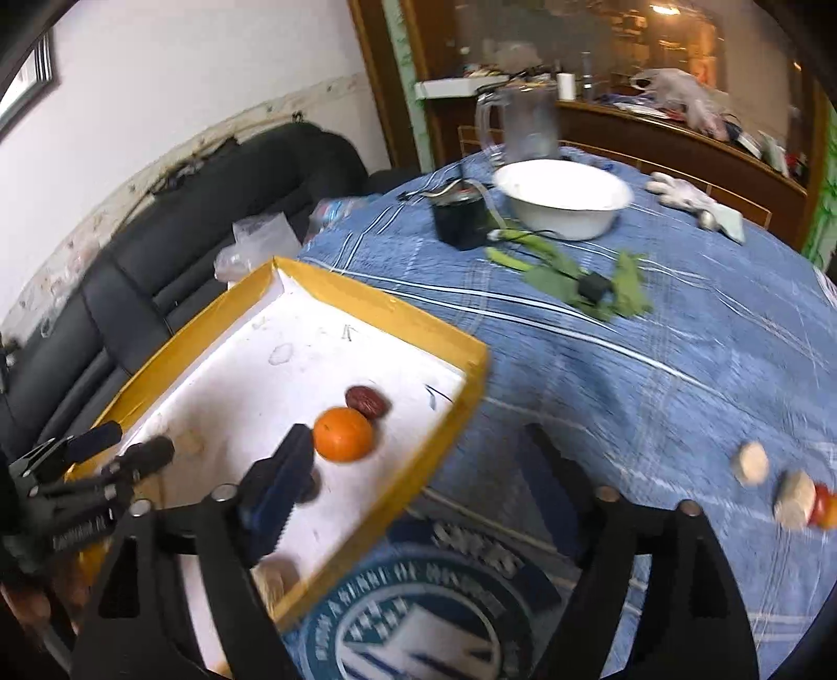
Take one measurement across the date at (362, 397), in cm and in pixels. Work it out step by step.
Physical size: about 2.9 cm
Endpoints: (349, 388), (386, 414)
Apparent size = sqrt((386 - 349)^2 + (414 - 388)^2) = 45 px
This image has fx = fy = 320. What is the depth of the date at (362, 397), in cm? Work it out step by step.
Distance = focal length * physical size / apparent size = 320 * 2.9 / 45 = 20.6 cm
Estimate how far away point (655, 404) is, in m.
0.156
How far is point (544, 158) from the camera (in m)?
0.341
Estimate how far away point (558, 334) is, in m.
0.203
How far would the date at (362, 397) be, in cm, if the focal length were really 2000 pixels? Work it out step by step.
Distance = focal length * physical size / apparent size = 2000 * 2.9 / 45 = 128.9 cm
